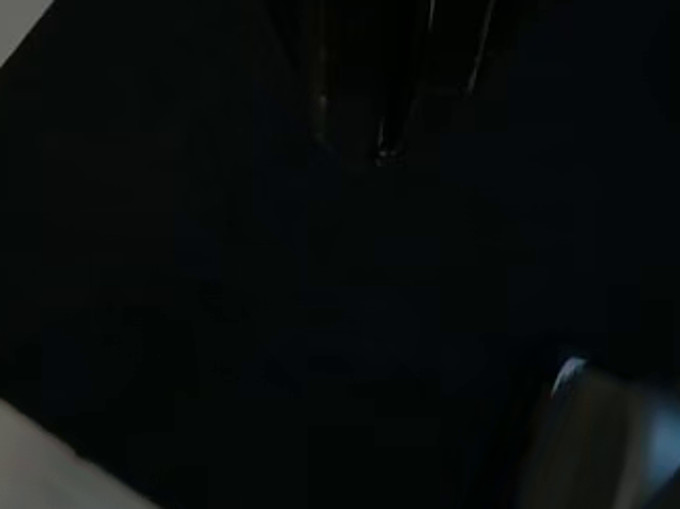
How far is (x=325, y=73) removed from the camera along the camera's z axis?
0.08m

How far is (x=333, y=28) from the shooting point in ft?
0.25

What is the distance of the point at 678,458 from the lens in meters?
0.28

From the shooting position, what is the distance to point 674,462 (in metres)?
0.28

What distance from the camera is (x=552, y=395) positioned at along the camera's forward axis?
368 millimetres
